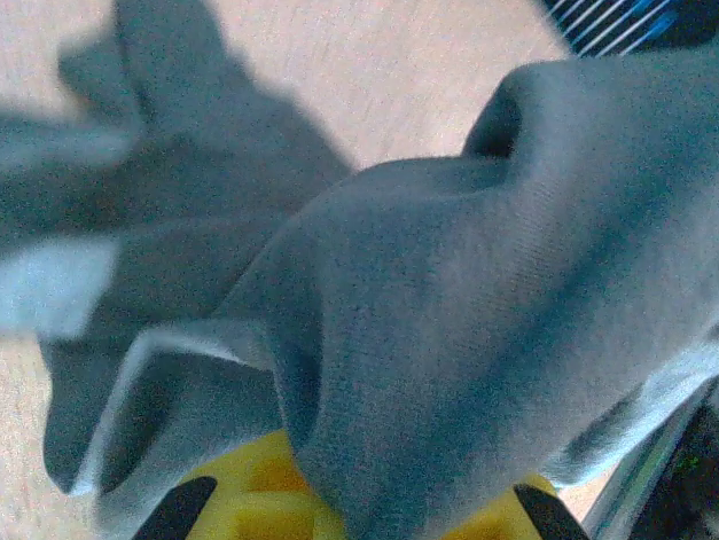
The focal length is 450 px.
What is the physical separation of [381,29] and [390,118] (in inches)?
4.12

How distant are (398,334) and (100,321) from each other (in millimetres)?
194

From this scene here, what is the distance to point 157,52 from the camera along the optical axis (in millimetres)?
281

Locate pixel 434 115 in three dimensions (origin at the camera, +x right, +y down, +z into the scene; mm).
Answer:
(69, -142, 410)

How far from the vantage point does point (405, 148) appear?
0.376 metres

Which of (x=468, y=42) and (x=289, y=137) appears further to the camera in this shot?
(x=468, y=42)

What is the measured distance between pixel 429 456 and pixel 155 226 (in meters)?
0.212

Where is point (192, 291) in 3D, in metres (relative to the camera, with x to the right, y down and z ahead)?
(-0.082, 0.011, 0.217)

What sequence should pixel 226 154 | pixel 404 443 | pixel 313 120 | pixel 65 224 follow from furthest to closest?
pixel 313 120, pixel 226 154, pixel 65 224, pixel 404 443

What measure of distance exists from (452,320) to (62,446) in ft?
0.668

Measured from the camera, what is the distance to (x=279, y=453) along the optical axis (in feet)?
0.237

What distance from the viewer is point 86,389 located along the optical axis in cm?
20.0

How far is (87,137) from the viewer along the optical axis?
232 millimetres

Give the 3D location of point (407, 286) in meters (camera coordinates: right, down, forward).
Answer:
(0.007, 0.002, 0.065)

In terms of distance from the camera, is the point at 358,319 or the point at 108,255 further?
the point at 108,255

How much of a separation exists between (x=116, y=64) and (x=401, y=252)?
282 mm

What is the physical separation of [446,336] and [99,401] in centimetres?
19.2

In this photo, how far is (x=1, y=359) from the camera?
0.655ft

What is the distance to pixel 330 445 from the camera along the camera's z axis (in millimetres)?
61

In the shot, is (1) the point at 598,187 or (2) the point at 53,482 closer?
(1) the point at 598,187

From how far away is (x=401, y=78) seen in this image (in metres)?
0.407

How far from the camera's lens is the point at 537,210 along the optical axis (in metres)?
0.063

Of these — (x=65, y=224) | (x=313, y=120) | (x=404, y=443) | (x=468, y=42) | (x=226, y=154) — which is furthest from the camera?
(x=468, y=42)
